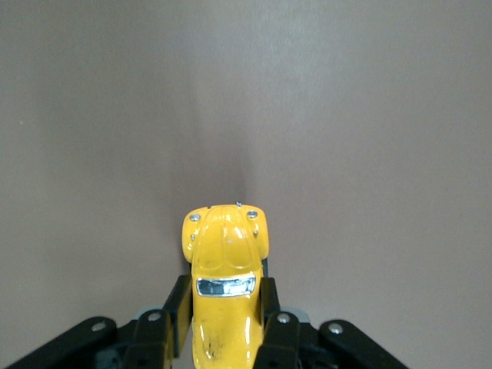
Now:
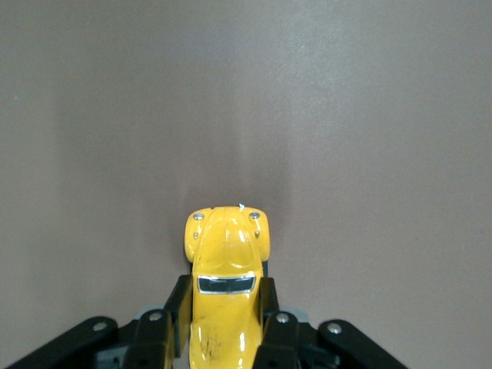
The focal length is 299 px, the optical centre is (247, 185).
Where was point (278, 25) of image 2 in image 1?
[248, 25]
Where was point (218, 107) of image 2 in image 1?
[205, 105]
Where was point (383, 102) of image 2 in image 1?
[350, 82]
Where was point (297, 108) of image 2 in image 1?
[274, 97]
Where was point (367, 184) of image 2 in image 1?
[345, 157]
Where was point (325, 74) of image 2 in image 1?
[296, 63]
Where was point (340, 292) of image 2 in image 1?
[333, 254]
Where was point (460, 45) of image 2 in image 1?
[411, 23]
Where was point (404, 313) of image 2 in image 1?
[392, 265]
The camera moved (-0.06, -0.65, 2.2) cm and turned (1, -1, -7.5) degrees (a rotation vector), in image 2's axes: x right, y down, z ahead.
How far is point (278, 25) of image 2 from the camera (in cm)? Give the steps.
In image 1: (248, 25)
Lens distortion: small
Corrected for the turn = (248, 25) rotated by (-1, 1, 7.5) degrees = (274, 33)
Parallax in y = 33 - 25 = 8 px, too small to triangulate
Depth by eye: about 17.7 cm
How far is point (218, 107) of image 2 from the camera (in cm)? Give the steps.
In image 1: (205, 105)
Lens distortion: small
Corrected for the turn = (205, 105) rotated by (-1, 1, 7.5) degrees = (221, 106)
Parallax in x = 221 - 218 = 3 px, too small to triangulate
Depth by eye: about 17.7 cm
